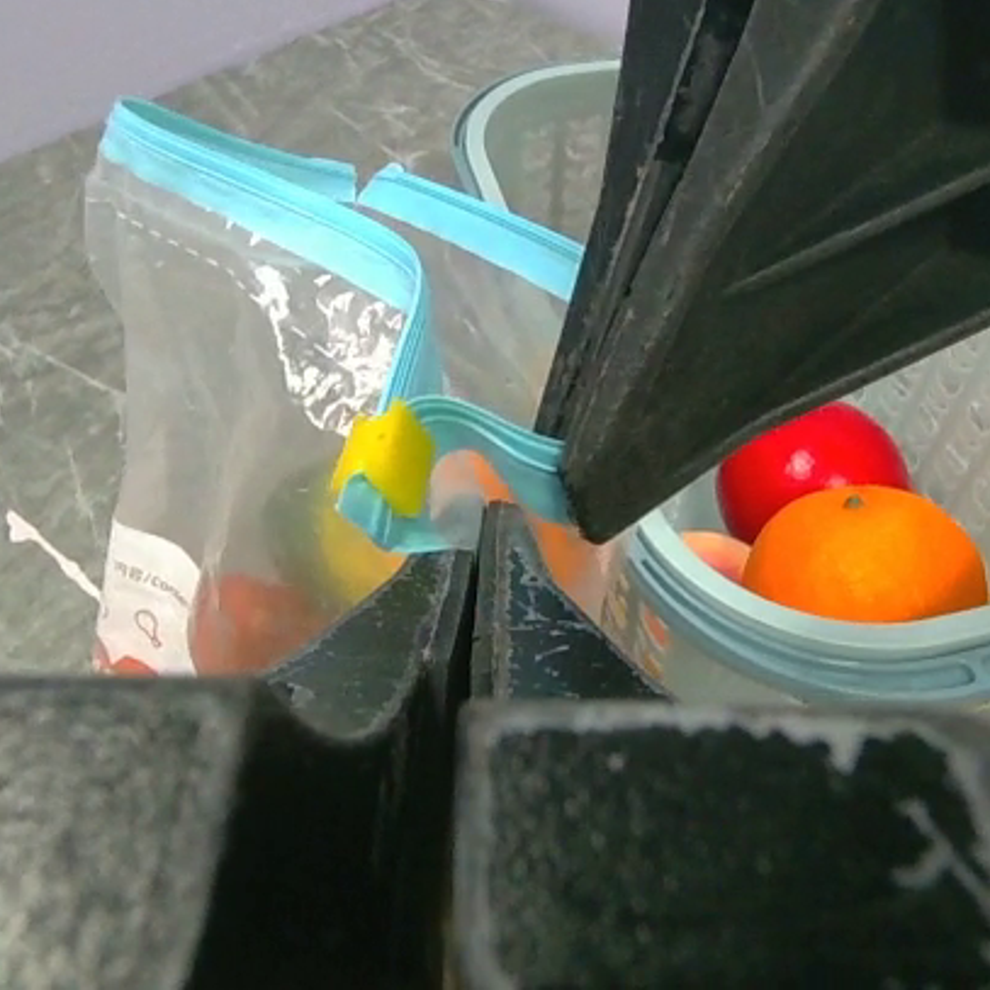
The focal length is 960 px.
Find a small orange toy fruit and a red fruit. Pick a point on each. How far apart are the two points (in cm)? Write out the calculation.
Small orange toy fruit: pixel (850, 553), depth ≈ 28.4 cm
Red fruit: pixel (828, 448), depth ≈ 38.6 cm
Offset across the image ≈ 3.8 cm
Depth offset = 38.6 - 28.4 = 10.2 cm
Distance = √(offset across the image² + depth offset²) = √(3.8² + 10.2²) = 10.9 cm
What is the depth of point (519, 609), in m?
0.100
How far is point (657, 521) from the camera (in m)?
0.236
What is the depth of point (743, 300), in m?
0.124
